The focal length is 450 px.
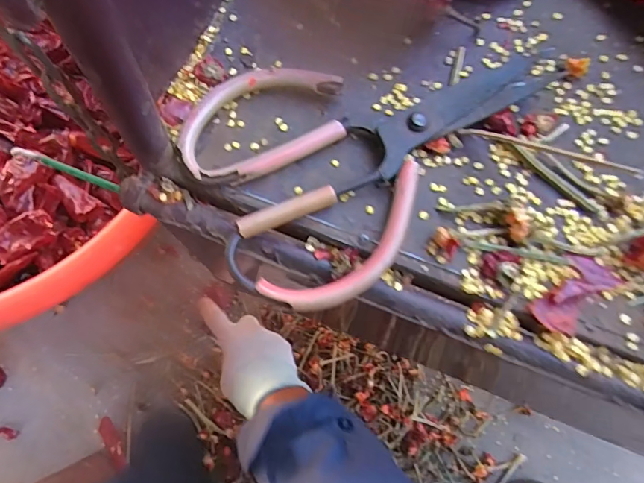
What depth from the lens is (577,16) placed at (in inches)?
10.61

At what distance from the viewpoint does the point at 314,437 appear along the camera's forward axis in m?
0.35

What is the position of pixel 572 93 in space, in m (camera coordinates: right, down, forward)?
(0.135, -0.081, 0.255)

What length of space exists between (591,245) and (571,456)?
508 mm

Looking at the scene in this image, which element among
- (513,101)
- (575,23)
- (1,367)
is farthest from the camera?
(1,367)

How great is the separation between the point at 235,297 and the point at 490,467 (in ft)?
1.29

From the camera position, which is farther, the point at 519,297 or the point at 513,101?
the point at 513,101

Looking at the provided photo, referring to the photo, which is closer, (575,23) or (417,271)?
(417,271)

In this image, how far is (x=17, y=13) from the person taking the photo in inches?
4.34

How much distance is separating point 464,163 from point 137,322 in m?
0.52

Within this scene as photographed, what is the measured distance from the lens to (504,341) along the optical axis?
216mm

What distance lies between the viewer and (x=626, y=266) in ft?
0.74

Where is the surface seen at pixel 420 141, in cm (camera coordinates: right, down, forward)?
(4.8, -5.0, 22.7)

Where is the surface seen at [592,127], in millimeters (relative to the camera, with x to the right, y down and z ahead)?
(142, -61, 249)

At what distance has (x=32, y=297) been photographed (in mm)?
396

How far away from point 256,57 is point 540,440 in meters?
0.61

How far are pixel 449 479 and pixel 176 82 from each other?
0.57 meters

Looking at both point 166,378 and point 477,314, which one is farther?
point 166,378

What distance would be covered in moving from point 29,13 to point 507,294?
0.21 metres

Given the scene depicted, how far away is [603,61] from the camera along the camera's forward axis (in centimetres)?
26.3

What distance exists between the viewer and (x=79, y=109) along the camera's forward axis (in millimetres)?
175

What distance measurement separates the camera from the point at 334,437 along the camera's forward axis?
0.35 meters

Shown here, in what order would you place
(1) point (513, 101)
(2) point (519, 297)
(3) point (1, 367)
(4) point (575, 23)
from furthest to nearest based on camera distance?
1. (3) point (1, 367)
2. (4) point (575, 23)
3. (1) point (513, 101)
4. (2) point (519, 297)
